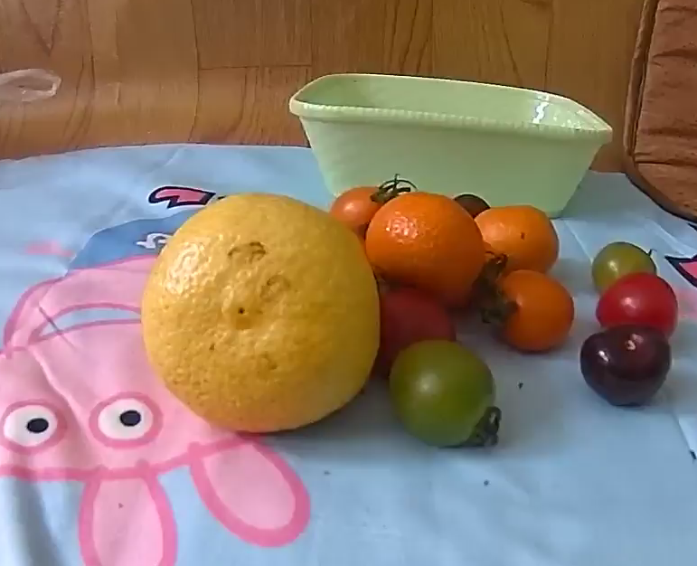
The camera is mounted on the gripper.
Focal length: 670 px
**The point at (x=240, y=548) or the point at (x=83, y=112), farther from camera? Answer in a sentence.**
Depth comparison of the point at (x=240, y=548) and the point at (x=83, y=112): the farther is the point at (x=83, y=112).

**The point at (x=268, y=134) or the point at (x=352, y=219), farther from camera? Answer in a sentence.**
Depth comparison of the point at (x=268, y=134) and the point at (x=352, y=219): the farther is the point at (x=268, y=134).

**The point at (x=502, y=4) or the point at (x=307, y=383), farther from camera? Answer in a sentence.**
Depth comparison of the point at (x=502, y=4) and the point at (x=307, y=383): the farther is the point at (x=502, y=4).

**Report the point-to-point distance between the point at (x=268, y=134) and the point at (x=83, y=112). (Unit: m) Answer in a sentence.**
The distance of the point at (x=268, y=134) from the point at (x=83, y=112) is about 0.155m.

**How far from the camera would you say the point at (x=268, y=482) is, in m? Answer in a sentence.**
The point at (x=268, y=482) has a depth from the camera of 0.171m.

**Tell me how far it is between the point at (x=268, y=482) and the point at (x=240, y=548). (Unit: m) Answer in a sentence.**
A straight line from the point at (x=268, y=482) to the point at (x=240, y=548) would be 0.023m long.

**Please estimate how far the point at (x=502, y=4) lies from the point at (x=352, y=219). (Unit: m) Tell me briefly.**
The point at (x=502, y=4) and the point at (x=352, y=219) are 0.287m apart.

